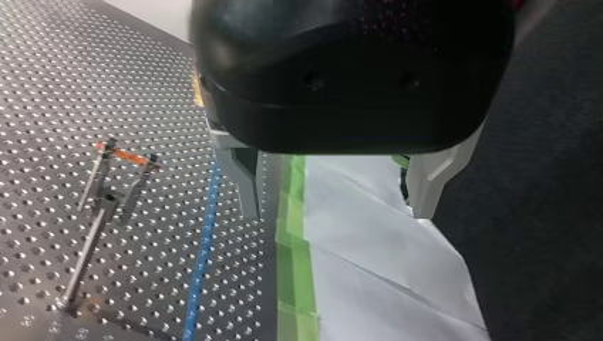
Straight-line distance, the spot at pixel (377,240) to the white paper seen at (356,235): 4.7 cm.
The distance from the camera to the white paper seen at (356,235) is 67.3 cm.
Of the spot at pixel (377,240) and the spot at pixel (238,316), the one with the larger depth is the spot at pixel (377,240).
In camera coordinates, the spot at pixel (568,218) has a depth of 65.9 cm.
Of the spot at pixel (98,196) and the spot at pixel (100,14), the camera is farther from the spot at pixel (100,14).
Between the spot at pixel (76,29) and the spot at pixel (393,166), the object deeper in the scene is the spot at pixel (393,166).
